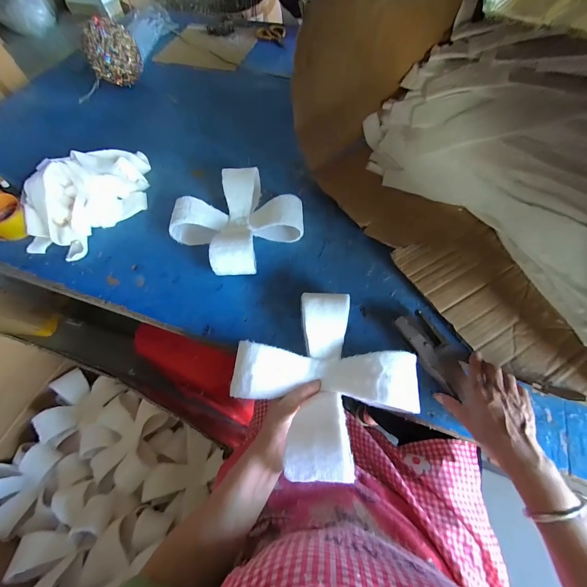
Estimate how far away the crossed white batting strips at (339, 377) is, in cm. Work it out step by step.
Edges: (235, 360), (355, 475)
True size ~ 23.3 cm
Size in the image = sqrt((355 - 235)**2 + (475 - 360)**2) = 166 px
Focal length ~ 270 px
Distance = focal length * true size / size in the image = 270 * 23.3 / 166 = 37.9 cm
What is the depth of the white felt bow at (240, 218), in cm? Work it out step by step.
Edges: (169, 224), (304, 224)
True size ~ 27.5 cm
Size in the image = 304 - 169 = 135 px
Distance = focal length * true size / size in the image = 270 * 27.5 / 135 = 55.0 cm
